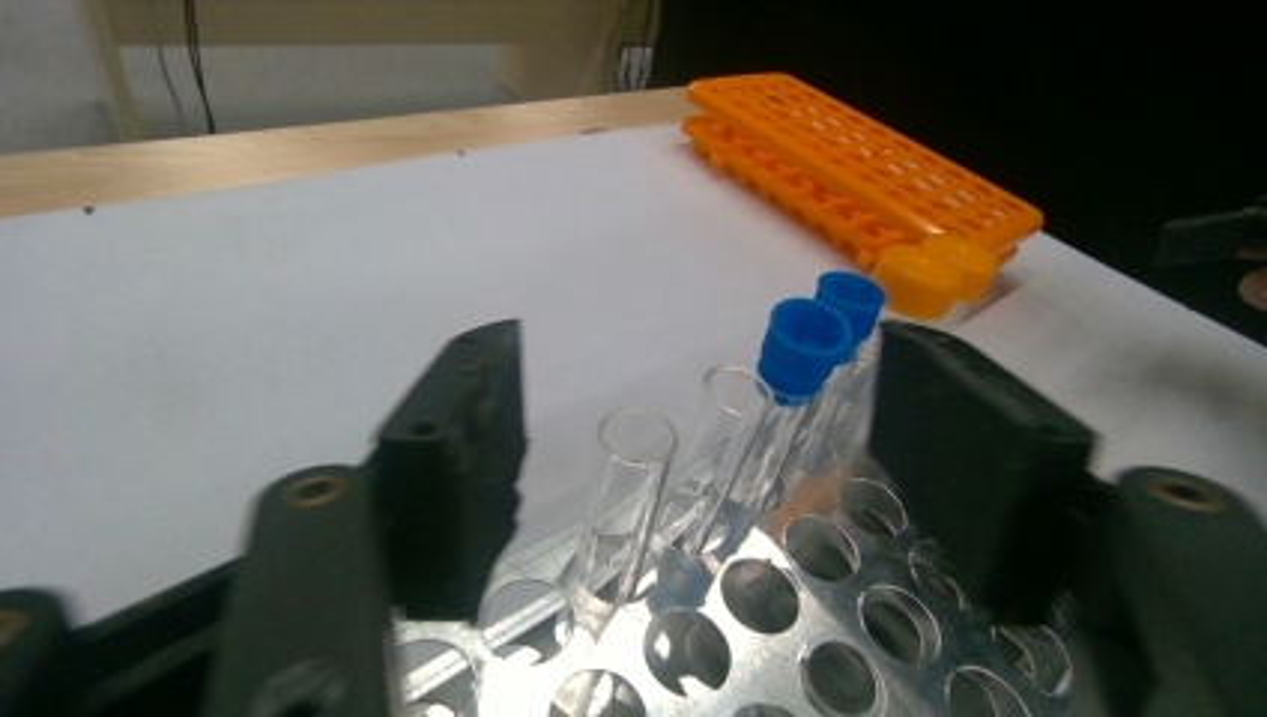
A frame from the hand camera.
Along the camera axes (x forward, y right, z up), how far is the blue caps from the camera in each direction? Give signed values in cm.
(12.7, 3.4, 0.2)

